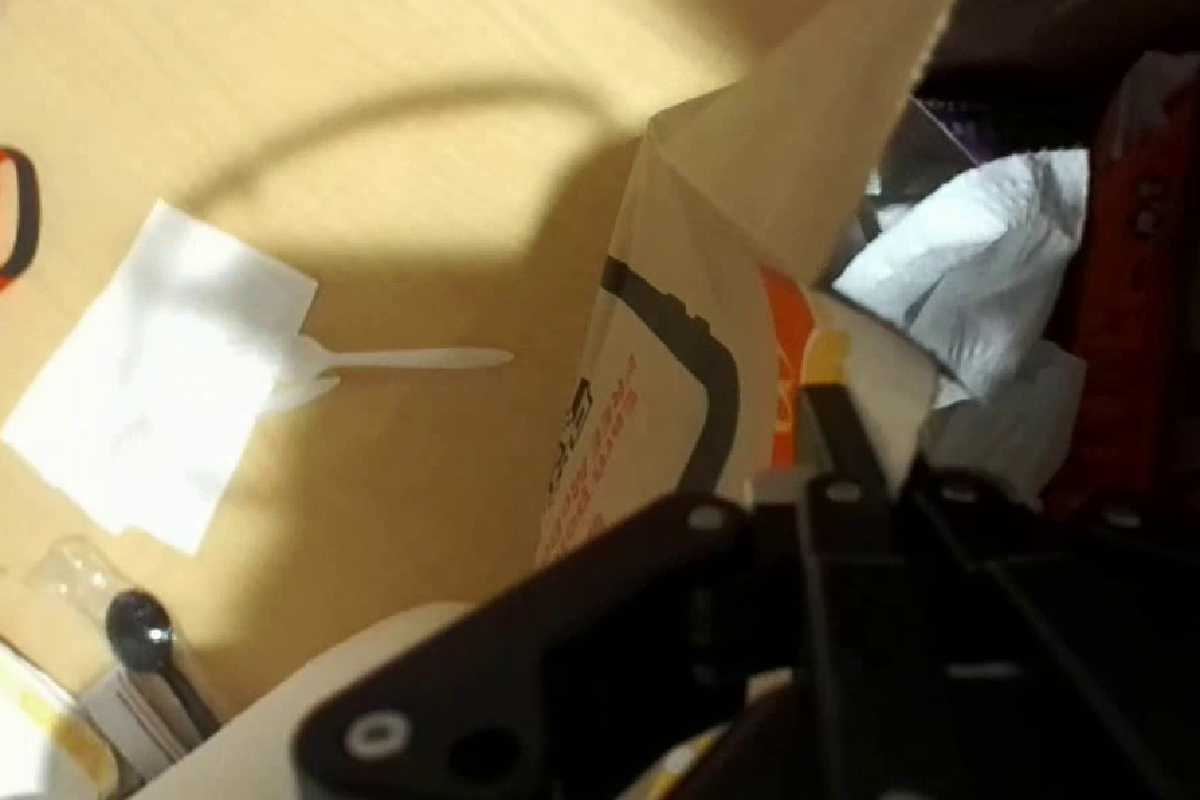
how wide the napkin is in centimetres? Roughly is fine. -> 11
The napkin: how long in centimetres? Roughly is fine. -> 18
